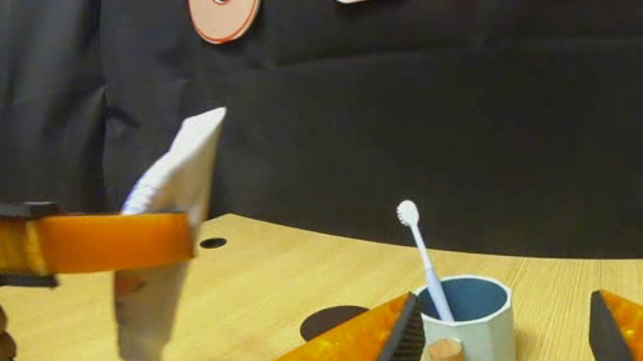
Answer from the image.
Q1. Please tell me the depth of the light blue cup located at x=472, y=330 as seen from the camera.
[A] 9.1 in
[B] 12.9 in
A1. [A]

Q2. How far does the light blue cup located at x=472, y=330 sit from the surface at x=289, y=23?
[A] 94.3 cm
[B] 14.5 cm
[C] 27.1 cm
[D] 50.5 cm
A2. [D]

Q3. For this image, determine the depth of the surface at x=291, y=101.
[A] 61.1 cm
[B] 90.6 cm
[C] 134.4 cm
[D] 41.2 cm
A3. [A]

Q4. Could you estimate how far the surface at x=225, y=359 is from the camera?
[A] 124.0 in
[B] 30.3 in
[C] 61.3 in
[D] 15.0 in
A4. [D]

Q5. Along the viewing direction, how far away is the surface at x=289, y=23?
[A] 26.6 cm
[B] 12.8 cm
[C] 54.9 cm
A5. [C]

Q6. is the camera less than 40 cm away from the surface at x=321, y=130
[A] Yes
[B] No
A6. [B]

